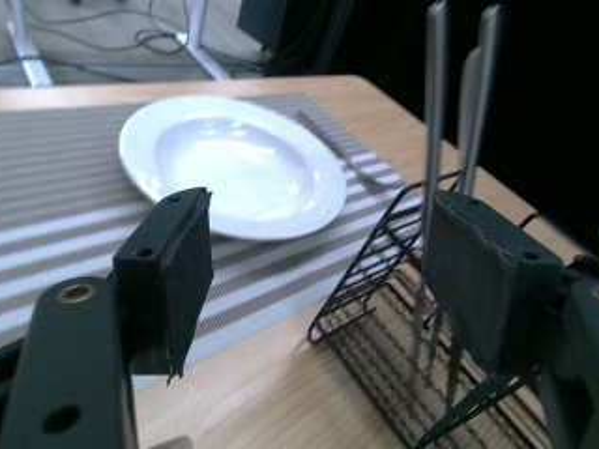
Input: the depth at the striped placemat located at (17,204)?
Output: 30.2 centimeters
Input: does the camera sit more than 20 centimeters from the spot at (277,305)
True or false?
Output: True
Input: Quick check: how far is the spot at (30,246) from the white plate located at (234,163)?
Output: 19.6 centimeters
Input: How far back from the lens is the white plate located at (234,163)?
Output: 41.3 centimeters
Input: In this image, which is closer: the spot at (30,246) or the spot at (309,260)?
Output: The spot at (30,246)
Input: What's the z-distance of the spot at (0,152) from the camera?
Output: 33.4 centimeters
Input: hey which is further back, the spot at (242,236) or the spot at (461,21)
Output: The spot at (461,21)
